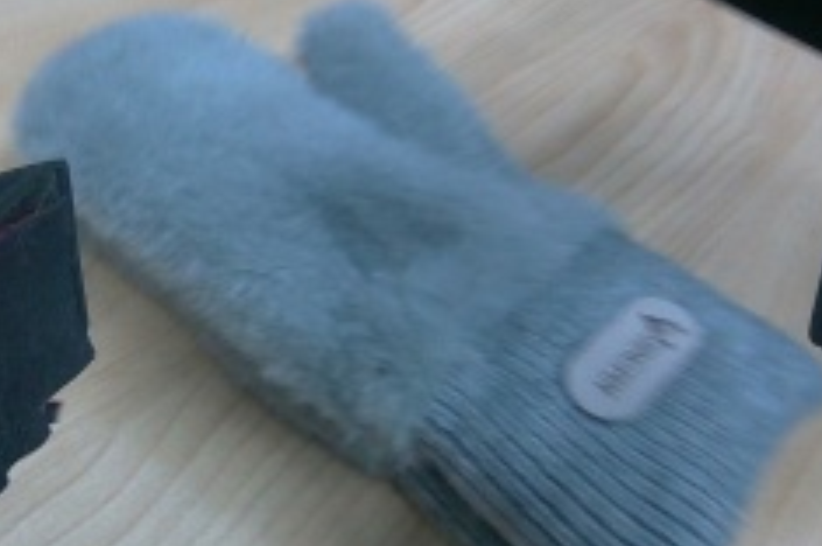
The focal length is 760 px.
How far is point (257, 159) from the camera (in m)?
0.197
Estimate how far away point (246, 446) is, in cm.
19.8
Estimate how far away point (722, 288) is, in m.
0.265
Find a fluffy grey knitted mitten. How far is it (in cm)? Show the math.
Location: (431, 302)
Edges: (105, 28), (730, 534)
Apparent size = √((730 − 105)² + (534 − 28)²) = 804 px
Real size ≈ 19.6 cm
Depth = focal length × real size ÷ apparent size = 760 × 19.6 ÷ 804 = 18.5 cm
